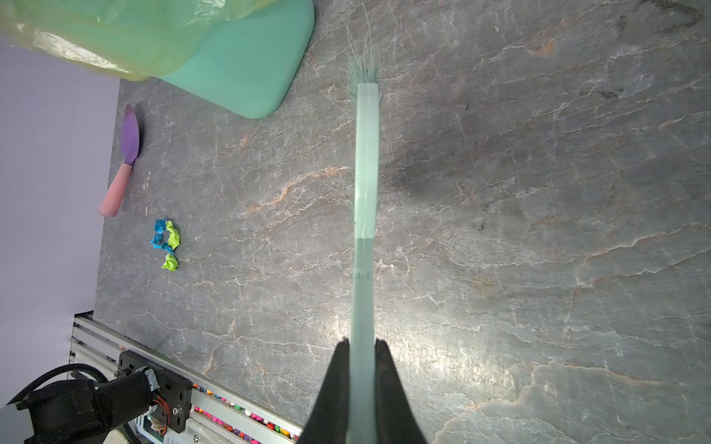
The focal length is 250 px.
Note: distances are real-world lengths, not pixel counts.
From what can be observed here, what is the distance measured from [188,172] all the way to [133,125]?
0.20m

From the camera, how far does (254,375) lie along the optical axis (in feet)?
1.12

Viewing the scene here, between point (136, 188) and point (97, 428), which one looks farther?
point (136, 188)

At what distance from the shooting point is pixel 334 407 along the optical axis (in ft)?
0.21

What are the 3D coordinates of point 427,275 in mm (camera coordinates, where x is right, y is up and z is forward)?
(70, -59, 258)

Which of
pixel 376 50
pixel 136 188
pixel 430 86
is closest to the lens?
pixel 430 86

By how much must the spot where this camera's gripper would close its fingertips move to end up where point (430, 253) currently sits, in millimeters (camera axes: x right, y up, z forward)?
(74, 13, 163)

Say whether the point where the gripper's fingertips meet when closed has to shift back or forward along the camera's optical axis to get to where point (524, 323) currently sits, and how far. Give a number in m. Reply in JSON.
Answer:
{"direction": "forward", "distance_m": 0.127}

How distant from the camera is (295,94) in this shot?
1.138ft

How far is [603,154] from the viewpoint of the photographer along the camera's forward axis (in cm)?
20.7

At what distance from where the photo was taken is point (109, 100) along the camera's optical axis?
1.939ft

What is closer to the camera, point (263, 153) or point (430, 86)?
point (430, 86)

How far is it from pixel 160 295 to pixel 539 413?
562mm

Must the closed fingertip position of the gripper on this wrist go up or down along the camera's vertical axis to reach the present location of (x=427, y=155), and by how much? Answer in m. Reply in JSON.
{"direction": "up", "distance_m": 0.109}

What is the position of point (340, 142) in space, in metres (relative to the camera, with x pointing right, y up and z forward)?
(-0.024, 0.084, 0.311)

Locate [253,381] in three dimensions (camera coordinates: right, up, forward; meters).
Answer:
(-0.147, -0.216, 0.343)

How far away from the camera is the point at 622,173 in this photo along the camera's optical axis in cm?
20.1

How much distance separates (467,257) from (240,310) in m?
0.32

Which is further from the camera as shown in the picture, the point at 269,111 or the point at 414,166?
the point at 269,111

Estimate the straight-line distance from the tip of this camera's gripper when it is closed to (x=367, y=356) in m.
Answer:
0.02

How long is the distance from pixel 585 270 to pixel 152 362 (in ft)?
2.08

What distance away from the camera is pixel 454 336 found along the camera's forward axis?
0.24 metres

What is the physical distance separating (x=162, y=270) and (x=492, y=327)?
1.722 feet

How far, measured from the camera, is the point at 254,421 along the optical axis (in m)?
0.34

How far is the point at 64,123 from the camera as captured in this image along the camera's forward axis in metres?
0.54

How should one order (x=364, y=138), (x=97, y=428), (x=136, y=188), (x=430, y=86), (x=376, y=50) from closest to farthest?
(x=364, y=138) < (x=430, y=86) < (x=376, y=50) < (x=97, y=428) < (x=136, y=188)

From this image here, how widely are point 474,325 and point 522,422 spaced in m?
0.08
